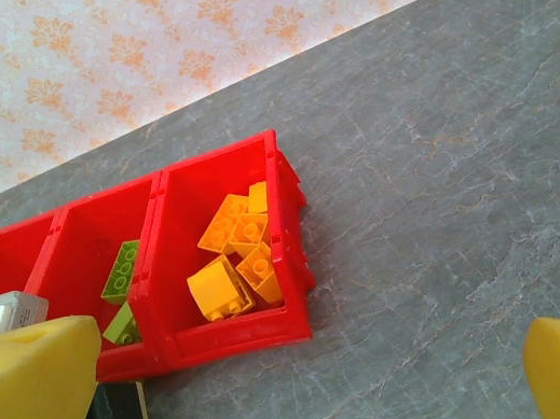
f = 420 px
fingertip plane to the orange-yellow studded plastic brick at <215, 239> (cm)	26.5
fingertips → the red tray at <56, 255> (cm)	39.1
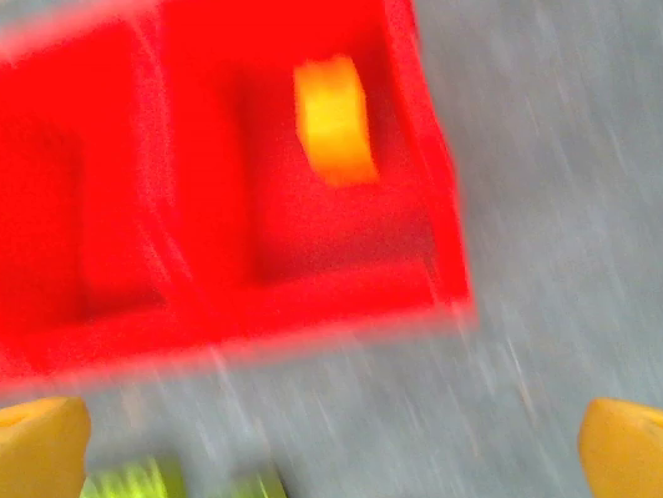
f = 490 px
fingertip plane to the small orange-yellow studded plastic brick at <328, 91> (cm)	18.2
